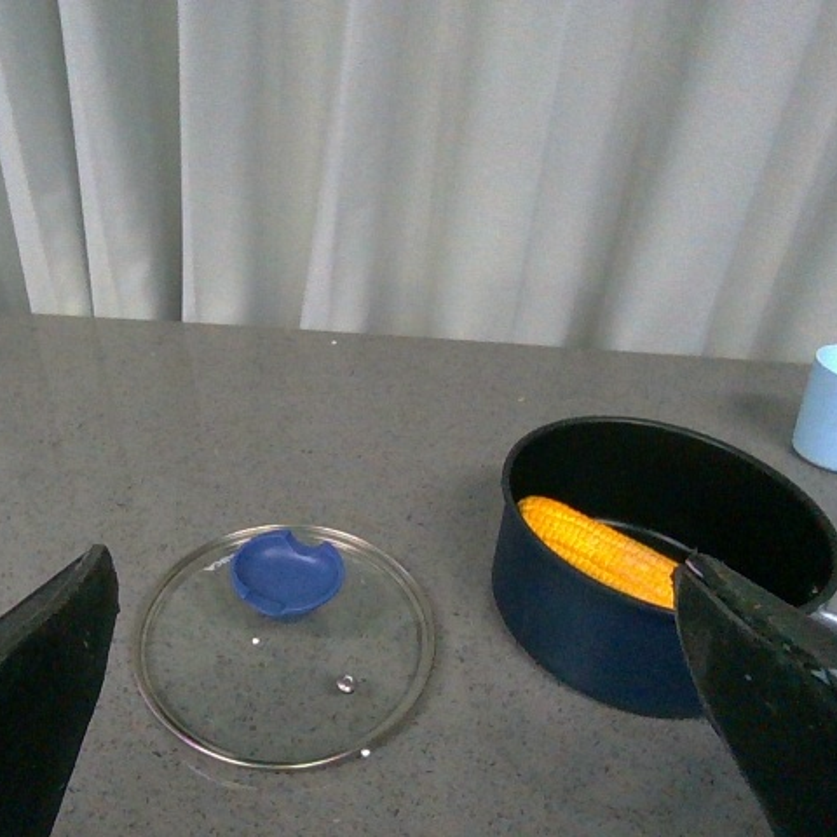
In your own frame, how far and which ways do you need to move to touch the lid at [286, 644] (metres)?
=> left by 0.030 / down by 0.231 / forward by 0.200
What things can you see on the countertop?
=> A pot with corn inside, a glass lid, a small blue dish-like piece and a light blue cup.
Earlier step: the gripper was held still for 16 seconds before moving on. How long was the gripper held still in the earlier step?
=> It was held still for 16 seconds.
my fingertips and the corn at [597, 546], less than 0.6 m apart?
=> Yes
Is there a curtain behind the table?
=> Yes, there is.
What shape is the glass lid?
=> Round.
